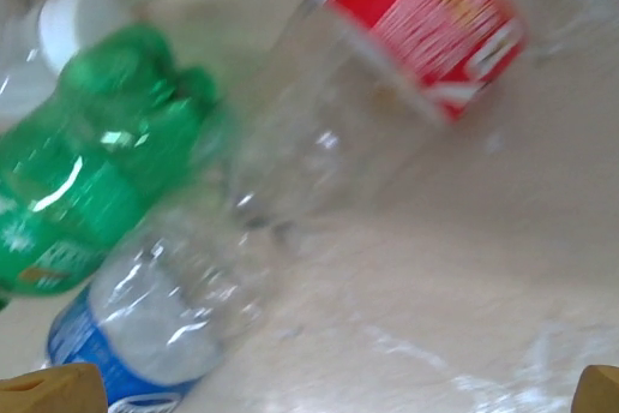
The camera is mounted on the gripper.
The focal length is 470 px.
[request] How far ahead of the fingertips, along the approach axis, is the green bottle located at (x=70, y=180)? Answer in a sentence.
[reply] To be level with the green bottle located at (x=70, y=180), the gripper must still advance 8.3 cm.
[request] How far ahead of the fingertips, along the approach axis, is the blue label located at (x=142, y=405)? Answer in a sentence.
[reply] To be level with the blue label located at (x=142, y=405), the gripper must still advance 5.5 cm.
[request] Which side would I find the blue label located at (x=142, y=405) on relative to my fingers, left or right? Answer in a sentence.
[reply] Horizontally, the blue label located at (x=142, y=405) is offset from the gripper to the left.
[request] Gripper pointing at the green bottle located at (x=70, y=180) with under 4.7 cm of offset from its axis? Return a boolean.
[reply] false
